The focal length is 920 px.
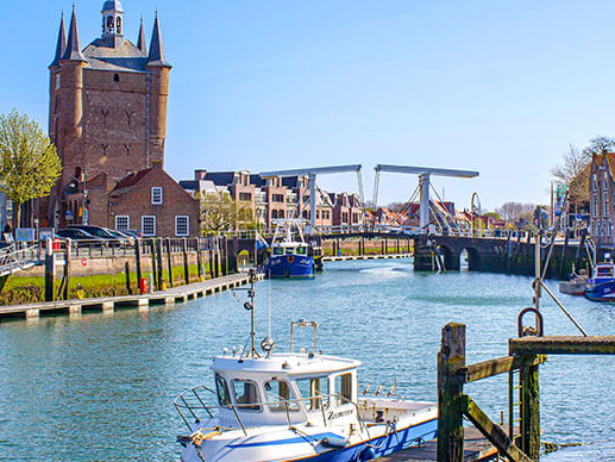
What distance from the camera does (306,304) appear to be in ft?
192

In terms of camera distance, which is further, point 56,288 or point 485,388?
point 56,288

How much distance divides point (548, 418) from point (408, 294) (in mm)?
43706

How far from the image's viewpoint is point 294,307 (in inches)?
2190

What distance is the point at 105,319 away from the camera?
45441mm

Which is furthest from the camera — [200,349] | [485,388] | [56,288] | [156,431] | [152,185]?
[152,185]

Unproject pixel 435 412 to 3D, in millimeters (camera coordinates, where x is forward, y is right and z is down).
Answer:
(19389, 2729, 3853)

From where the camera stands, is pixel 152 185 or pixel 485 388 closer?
pixel 485 388

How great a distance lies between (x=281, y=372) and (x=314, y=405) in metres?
1.06

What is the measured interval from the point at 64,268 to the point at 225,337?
1440 cm

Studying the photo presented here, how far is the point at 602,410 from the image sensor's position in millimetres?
23915

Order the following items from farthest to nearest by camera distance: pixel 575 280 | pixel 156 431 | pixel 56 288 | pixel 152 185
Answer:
pixel 152 185 → pixel 575 280 → pixel 56 288 → pixel 156 431

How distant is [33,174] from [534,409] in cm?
5759

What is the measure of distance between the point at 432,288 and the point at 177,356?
42.3m

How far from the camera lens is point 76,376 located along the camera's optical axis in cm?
2934

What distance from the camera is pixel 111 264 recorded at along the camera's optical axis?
5393cm

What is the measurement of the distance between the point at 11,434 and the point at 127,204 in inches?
2266

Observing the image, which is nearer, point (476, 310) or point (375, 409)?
point (375, 409)

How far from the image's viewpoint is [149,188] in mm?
78896

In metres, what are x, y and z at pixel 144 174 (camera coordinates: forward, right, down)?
(79.97, -14.10, -4.90)

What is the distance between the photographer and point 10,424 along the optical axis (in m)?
22.9

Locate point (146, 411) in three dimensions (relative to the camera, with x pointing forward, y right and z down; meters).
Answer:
(24.31, -4.21, 4.74)

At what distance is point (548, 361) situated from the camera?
30.9 meters
